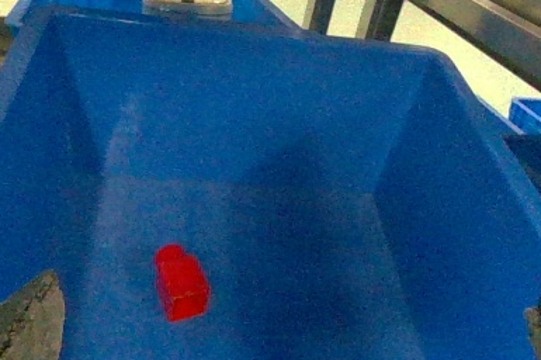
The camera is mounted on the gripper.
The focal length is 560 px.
[request] Project the fingertip-to-red block vector onto the approach axis: how long is it (centimetres)? Round it. Leave out the unit.
[reply] 26
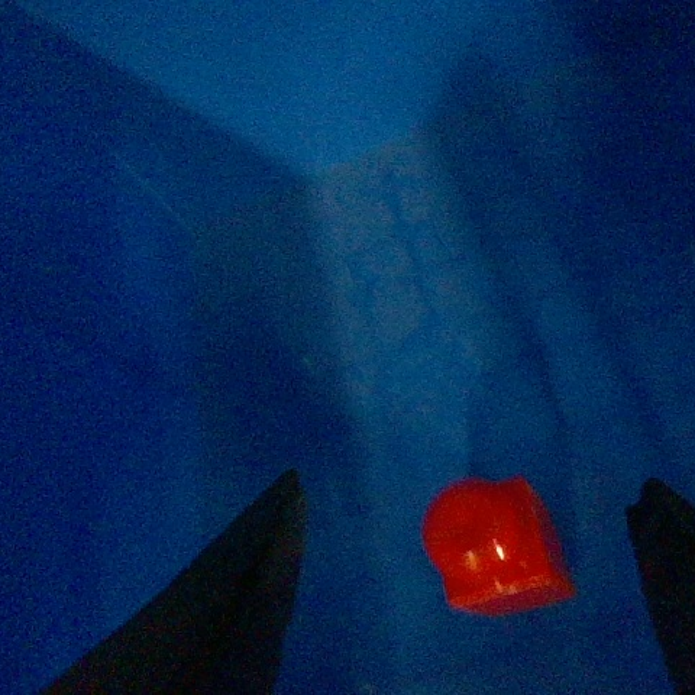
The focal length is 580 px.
[request] Project the fingertip-to-bright red plastic brick at x=494, y=545 vector onto the approach axis: how long is it (centimetres)? Round it. Leave out the unit.
[reply] 3
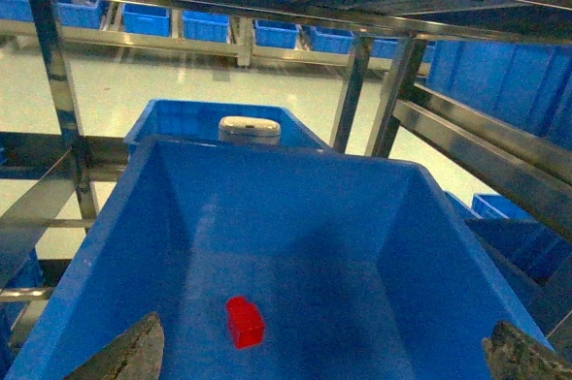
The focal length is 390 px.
[request] Project the fingertip-to-red block vector onto the approach axis: how long is it (centimetres)? Round it. Leave out the unit.
[reply] 26
